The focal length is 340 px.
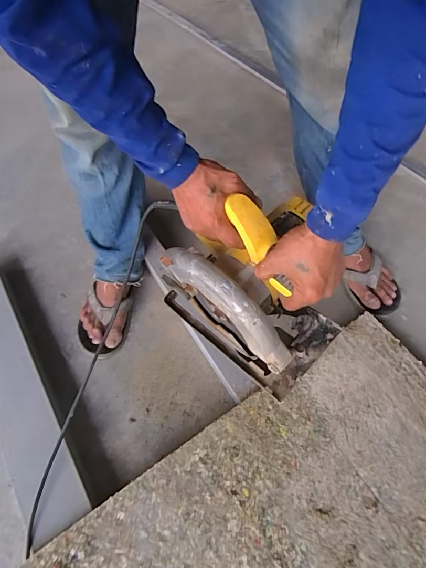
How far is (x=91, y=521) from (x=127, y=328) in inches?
13.65

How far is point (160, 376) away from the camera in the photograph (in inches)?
27.26

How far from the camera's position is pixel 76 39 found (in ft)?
0.97

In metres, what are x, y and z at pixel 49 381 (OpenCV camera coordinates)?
(-0.311, 0.185, 0.656)

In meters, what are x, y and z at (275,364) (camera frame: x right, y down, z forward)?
(0.086, 0.110, 0.472)

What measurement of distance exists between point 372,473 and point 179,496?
0.30m

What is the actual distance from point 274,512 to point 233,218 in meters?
0.43

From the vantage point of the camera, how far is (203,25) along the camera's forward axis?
55.76 inches

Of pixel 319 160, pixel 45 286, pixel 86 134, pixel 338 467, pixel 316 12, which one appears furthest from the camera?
pixel 45 286

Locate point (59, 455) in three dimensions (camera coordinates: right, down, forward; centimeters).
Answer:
(-25.1, 28.0, 56.5)

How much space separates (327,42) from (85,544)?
0.76 meters

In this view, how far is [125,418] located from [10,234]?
595 mm

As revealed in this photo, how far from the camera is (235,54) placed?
130.5 cm

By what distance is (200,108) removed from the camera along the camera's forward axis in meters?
1.28

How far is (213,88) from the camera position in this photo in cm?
128.8

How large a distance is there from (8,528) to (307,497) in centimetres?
48.7

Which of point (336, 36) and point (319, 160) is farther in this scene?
point (319, 160)

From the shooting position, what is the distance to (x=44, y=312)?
782mm

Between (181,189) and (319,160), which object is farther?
(319,160)

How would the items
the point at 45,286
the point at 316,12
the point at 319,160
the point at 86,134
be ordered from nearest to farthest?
the point at 316,12 → the point at 86,134 → the point at 319,160 → the point at 45,286

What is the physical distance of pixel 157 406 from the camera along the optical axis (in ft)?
2.16

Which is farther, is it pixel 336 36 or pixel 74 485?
pixel 74 485

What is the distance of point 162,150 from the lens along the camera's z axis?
0.40m
